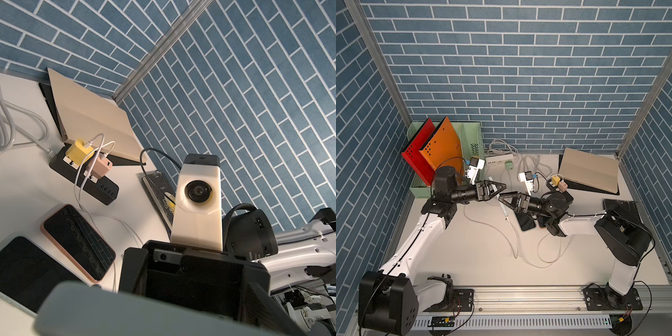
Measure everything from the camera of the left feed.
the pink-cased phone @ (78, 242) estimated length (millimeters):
145
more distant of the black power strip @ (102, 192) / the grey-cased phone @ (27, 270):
black power strip
